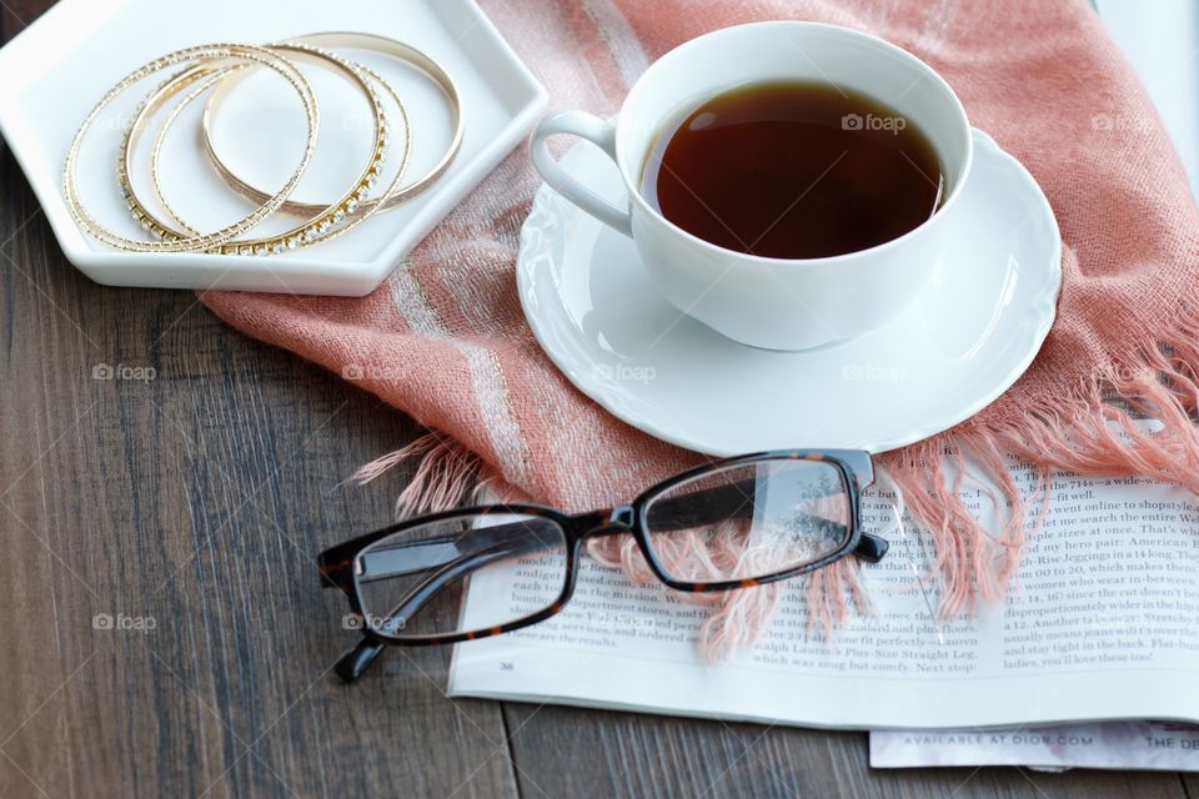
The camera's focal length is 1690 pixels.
1. Give me the range from the camera to the white saucer. Reply in plain English.
Somewhere near 43.1 cm.
2. Estimate how far from the lens the gold bangle bracelet at pixel (322, 215) is. Reply in plain English.
Around 46.8 cm.
3. Camera distance of the tortoiseshell eyeglass frame? Reply in plain English.
About 41.1 cm from the camera.
4. depth from camera for the eyeglasses
Reply in plain English.
It's about 42.2 cm away.
5. Say the depth of the point at (322, 54). Reply in plain English.
Depth: 49.7 cm.
